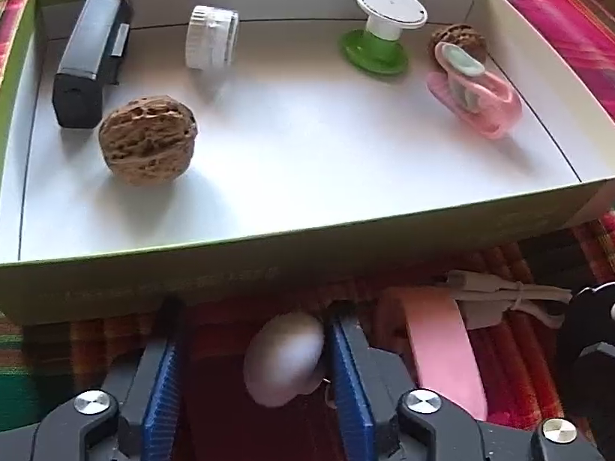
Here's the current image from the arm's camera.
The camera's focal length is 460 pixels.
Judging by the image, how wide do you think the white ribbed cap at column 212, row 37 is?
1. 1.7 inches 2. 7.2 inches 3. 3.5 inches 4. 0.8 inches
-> 4.
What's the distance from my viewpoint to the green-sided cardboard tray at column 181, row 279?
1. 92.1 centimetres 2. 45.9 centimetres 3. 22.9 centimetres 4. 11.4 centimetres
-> 4.
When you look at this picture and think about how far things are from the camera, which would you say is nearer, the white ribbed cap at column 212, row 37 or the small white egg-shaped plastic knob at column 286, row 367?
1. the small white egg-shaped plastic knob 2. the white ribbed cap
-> 1.
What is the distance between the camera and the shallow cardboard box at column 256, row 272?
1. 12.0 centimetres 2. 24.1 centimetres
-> 1.
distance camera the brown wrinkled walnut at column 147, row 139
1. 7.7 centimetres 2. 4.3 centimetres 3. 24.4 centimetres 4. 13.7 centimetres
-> 4.
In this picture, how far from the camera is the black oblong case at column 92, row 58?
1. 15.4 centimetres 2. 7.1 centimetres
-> 1.
